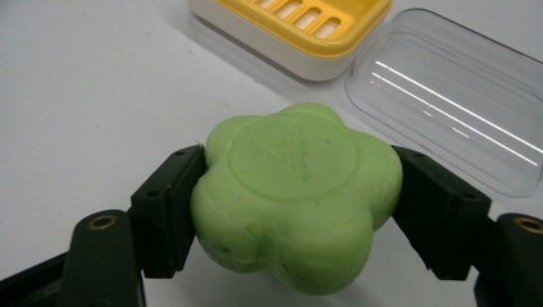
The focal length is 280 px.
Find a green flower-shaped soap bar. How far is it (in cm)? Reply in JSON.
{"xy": [296, 191], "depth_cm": 7.1}
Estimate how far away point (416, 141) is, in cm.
17.2
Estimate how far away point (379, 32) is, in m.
0.21
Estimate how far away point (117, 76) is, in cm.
17.9
